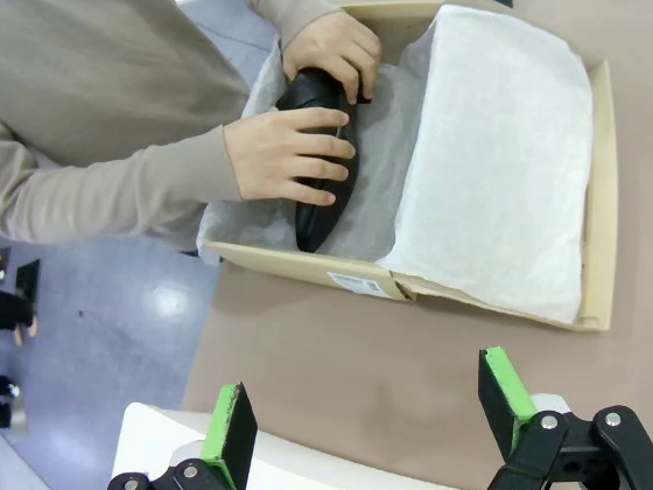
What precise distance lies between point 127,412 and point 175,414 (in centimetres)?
4.9

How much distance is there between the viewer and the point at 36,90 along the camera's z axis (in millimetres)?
400

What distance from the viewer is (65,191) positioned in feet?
1.303

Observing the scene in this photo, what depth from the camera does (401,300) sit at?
1.444 ft

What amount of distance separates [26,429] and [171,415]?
8.515 ft

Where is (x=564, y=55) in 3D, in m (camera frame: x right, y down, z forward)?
(0.287, -0.228, 0.418)

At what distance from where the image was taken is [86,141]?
0.480m

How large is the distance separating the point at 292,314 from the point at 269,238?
0.098m

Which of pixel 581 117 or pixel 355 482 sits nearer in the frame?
pixel 355 482

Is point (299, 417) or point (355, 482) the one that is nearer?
point (355, 482)

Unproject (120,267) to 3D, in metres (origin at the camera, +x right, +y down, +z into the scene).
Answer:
(-1.064, 0.119, 2.015)

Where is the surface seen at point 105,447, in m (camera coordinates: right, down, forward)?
(-1.094, 1.002, 1.733)

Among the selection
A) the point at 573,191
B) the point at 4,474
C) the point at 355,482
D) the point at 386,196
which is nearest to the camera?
the point at 355,482

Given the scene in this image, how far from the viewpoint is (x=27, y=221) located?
1.319ft

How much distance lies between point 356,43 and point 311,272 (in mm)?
257

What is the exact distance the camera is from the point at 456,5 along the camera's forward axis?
1.377 ft

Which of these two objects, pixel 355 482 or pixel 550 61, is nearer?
pixel 355 482

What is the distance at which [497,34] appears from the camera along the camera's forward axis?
0.420 meters

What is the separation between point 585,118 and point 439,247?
268 millimetres

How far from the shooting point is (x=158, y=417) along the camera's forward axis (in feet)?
1.174

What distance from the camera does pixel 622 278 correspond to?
37.6cm

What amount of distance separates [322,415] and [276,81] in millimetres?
402

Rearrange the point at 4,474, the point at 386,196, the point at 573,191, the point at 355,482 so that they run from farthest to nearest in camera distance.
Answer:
1. the point at 4,474
2. the point at 386,196
3. the point at 573,191
4. the point at 355,482
